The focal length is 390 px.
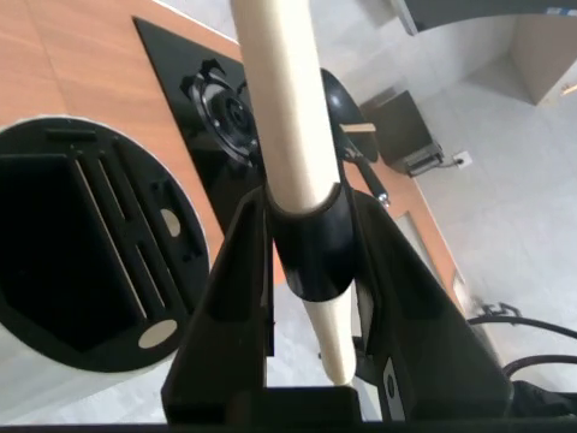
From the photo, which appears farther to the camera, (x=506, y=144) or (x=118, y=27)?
(x=506, y=144)

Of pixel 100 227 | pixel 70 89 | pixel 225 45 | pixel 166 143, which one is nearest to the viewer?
pixel 100 227

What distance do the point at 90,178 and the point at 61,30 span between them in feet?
1.412

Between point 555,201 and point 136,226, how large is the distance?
1.846 m

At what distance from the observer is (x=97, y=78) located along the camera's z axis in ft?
1.757

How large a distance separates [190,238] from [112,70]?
1.446 ft

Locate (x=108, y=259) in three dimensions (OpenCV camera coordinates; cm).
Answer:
(-9.0, 2.2, 19.4)

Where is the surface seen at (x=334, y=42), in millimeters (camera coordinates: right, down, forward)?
(141, -531, 1206)

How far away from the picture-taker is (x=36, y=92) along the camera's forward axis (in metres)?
0.439

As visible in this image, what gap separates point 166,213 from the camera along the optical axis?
0.237 metres

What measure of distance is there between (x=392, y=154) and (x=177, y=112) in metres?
1.239

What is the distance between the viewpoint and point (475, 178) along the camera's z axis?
5.785 ft

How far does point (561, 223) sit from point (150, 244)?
1.850 m

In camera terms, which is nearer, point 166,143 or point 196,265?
point 196,265

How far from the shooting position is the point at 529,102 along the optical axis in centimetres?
164.8

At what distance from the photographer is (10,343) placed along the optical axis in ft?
0.524

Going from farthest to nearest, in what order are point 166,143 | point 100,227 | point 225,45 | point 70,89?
point 225,45
point 166,143
point 70,89
point 100,227

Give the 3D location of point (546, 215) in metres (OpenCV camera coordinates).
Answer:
(1.078, -0.002, 1.644)

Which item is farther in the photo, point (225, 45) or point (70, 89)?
point (225, 45)

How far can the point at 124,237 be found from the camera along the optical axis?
203 millimetres

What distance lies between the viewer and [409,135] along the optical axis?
66.28 inches

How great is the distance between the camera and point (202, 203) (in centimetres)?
60.8

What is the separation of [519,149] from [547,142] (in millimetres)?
101
